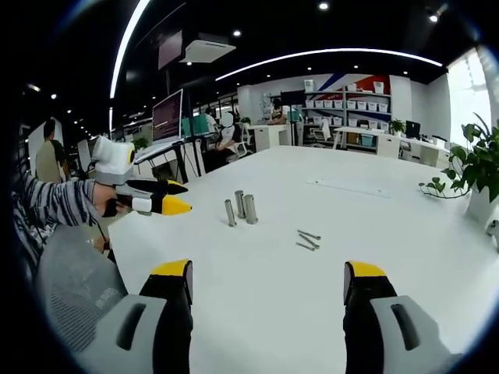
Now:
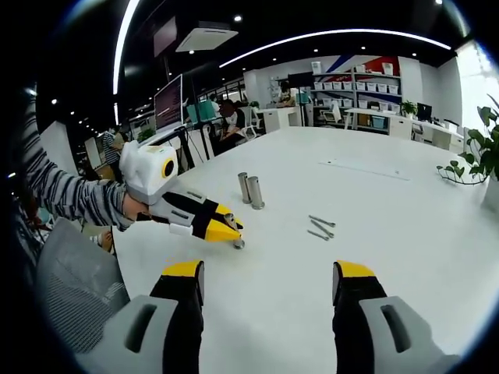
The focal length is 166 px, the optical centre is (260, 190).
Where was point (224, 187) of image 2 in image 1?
[219, 202]
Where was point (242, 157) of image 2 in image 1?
[235, 174]
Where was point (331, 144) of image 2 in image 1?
[319, 164]
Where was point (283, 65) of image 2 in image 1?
[276, 82]
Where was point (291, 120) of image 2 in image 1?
[282, 137]
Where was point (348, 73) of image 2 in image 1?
[339, 92]
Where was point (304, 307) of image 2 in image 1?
[295, 305]
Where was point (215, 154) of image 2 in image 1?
[207, 169]
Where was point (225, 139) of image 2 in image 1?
[216, 154]
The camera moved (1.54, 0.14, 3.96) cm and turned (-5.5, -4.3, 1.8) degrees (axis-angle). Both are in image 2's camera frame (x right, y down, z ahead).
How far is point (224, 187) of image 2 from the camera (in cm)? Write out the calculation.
Match in image 1: (219, 202)
Lens distortion: small
Without the rotation = (219, 202) rotated by (5.5, 4.3, -1.8) degrees = (232, 187)
Shift in x = 232 − 224 = 8 px, too small to triangulate
Depth ≈ 44.0 cm
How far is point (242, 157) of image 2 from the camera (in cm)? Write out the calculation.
Match in image 1: (235, 174)
Lens distortion: small
Without the rotation = (235, 174) rotated by (5.5, 4.3, -1.8) degrees = (247, 159)
Shift in x = 247 − 242 = 5 px, too small to triangulate
Depth ≈ 65.2 cm
